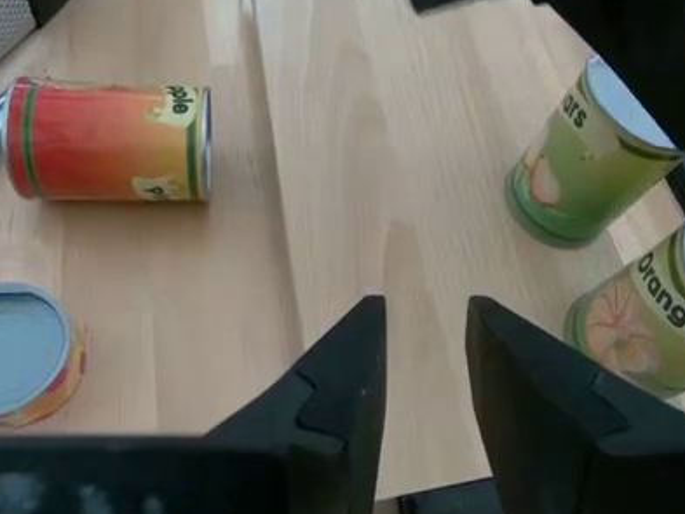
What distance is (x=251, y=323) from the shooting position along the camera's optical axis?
33.0 centimetres

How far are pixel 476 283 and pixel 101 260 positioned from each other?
21.3 centimetres

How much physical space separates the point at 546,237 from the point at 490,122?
8.9 cm

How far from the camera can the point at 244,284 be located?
1.115 ft

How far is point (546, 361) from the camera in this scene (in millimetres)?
78

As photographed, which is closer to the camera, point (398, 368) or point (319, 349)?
point (319, 349)

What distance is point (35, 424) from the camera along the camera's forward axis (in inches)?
11.39

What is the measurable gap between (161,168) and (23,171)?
68 millimetres

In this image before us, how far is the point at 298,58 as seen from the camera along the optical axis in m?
0.366

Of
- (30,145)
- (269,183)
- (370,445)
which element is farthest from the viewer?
(269,183)

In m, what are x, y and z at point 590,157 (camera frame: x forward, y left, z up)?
(0.271, -0.121, 0.049)

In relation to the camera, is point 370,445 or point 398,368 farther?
point 398,368

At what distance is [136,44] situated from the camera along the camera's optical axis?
41.3 centimetres

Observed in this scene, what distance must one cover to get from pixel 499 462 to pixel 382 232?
9.12 inches

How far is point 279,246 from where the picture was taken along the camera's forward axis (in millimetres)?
355

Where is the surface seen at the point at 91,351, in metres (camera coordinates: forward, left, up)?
(0.310, 0.132, -0.050)

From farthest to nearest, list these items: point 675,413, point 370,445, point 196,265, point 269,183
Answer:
point 269,183 > point 196,265 > point 370,445 > point 675,413

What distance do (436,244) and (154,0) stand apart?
296 millimetres

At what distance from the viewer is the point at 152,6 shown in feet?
1.418

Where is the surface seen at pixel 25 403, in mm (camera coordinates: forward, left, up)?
(263, 141, -65)

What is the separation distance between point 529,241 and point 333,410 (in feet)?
0.940

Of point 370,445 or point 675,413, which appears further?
point 370,445

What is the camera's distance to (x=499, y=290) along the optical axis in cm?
31.1
